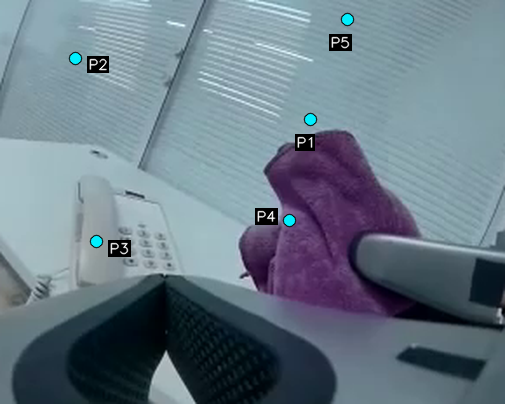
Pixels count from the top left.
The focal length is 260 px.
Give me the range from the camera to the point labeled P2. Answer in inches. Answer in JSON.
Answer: {"value_in": 32.9}
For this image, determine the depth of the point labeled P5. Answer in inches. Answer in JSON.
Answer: {"value_in": 27.9}
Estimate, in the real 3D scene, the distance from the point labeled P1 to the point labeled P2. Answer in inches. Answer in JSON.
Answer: {"value_in": 38.6}
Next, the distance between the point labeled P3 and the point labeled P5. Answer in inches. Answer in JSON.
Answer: {"value_in": 34.6}
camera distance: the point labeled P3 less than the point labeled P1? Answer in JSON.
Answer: {"value": true}
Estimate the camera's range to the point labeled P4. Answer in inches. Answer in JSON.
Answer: {"value_in": 6.9}
